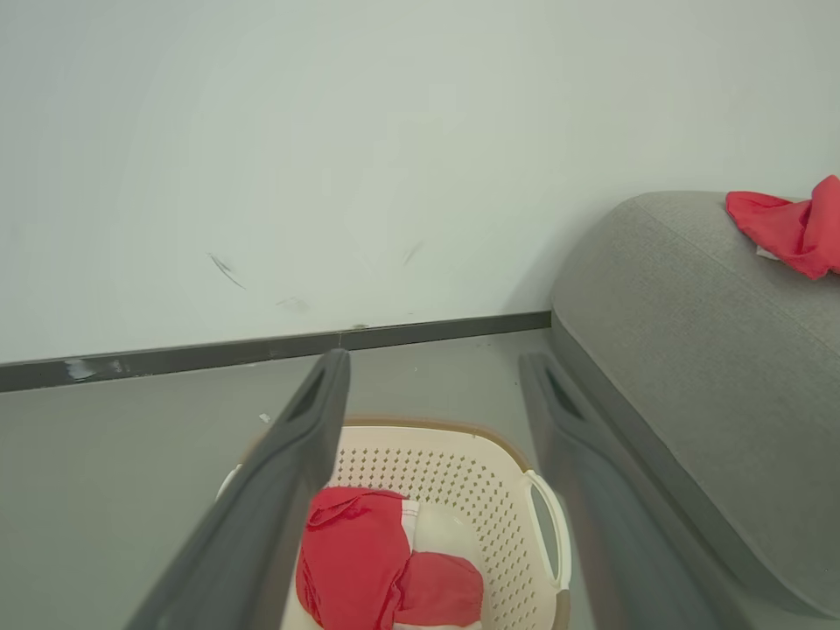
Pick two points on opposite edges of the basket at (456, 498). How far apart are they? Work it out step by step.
Physical span ≈ 23.8 cm
Opposite edges: (368, 417), (569, 602)
Span in the image = √((569 - 368)² + (602 - 417)²) = 273 px
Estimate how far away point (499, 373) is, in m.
0.748
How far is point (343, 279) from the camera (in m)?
0.618
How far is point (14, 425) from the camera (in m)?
0.497
